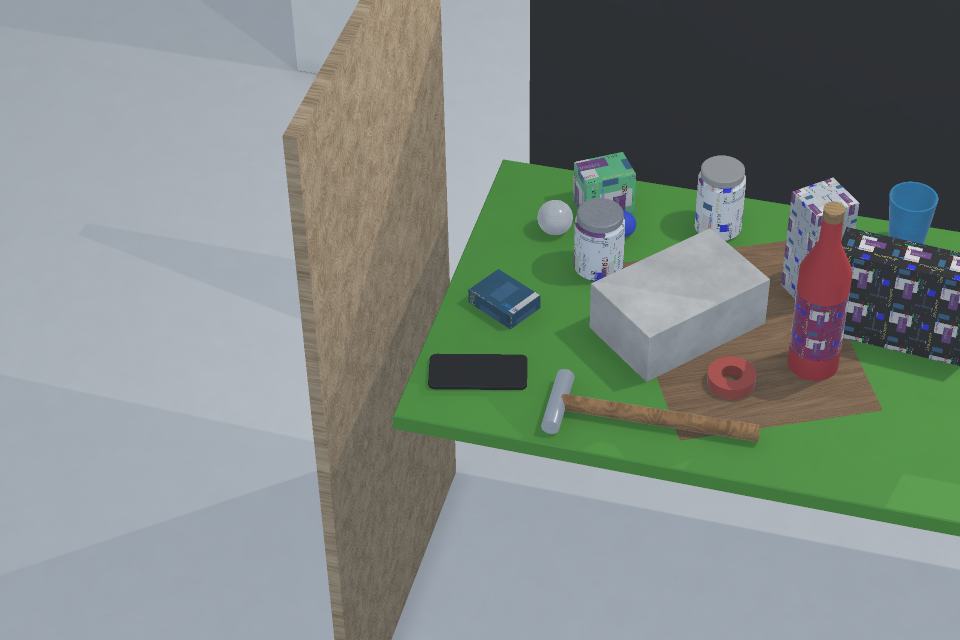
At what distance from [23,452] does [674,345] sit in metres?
1.619

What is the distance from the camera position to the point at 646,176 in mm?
3575

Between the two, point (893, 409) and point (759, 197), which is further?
point (759, 197)

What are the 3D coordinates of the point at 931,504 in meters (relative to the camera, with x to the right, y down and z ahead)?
(0.630, 0.258, 2.760)

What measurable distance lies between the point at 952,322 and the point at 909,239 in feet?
0.771

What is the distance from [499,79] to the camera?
16.061ft

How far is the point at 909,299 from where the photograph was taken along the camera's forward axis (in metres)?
2.913

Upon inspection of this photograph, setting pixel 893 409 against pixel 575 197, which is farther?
pixel 575 197

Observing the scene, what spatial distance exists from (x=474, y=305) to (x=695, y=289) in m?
0.351

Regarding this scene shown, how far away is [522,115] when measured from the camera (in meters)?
4.786

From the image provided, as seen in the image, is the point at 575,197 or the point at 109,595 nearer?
the point at 575,197

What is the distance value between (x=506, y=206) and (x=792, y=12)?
571 mm

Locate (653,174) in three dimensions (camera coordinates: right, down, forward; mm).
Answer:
(313, -262, 3567)

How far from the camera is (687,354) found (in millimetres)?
2964

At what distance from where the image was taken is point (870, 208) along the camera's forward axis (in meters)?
3.487

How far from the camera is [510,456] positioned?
12.983 feet

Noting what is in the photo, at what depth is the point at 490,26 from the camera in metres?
5.065
